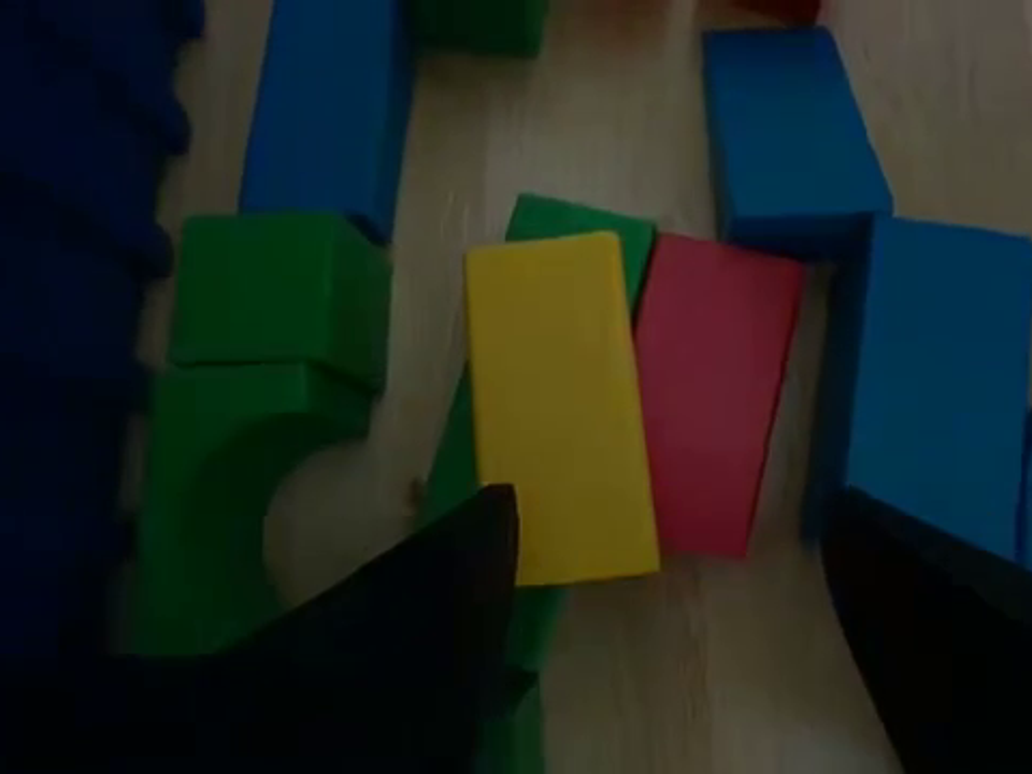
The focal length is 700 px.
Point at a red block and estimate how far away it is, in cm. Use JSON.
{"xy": [714, 388], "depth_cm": 13.4}
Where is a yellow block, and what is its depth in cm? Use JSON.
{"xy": [562, 405], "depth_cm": 12.2}
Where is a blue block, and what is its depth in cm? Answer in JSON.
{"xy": [932, 377], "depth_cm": 11.9}
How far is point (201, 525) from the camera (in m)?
0.12
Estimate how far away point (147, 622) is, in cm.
11.7
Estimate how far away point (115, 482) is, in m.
0.14
